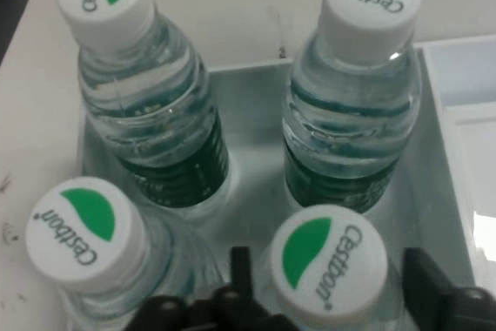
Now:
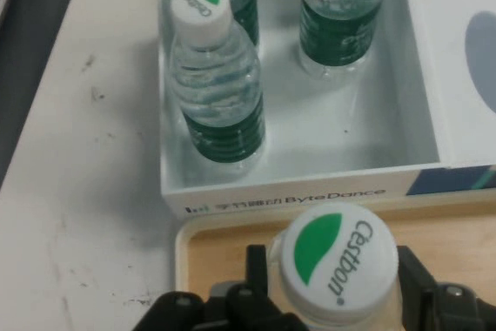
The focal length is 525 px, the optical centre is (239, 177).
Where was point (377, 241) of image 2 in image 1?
moved
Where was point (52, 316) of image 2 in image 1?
out of view
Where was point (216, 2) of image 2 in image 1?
[112, 236]
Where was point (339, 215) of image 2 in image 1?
moved
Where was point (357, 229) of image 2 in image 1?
moved
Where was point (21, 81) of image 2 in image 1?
out of view
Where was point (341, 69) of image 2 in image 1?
hidden
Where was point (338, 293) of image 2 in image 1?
moved
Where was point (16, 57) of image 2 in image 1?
out of view
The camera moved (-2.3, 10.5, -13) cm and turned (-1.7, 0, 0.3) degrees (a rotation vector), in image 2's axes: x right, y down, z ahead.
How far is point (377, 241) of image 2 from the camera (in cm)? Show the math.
Same point in image 1: it moved, so can't triangulate
Estimated depth: about 15.8 cm
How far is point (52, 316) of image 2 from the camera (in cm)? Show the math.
Same point in image 1: out of view, so can't triangulate
Estimated depth: about 42.1 cm
